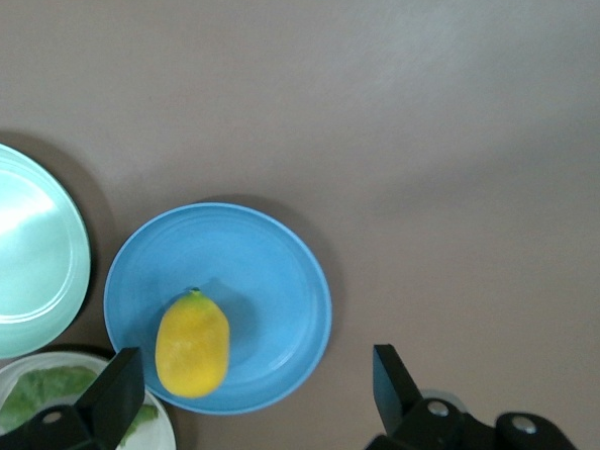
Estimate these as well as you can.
Is the lemon at (192, 348) down or up from the blue plate at (227, 250) as it appears in the image?
Answer: down
Please indicate whether the lemon at (192, 348) is to the right or left of the gripper jaws in the image.
Answer: left
Can you tell me which way the gripper should slide sideways to avoid the blue plate at (227, 250)?
Answer: right
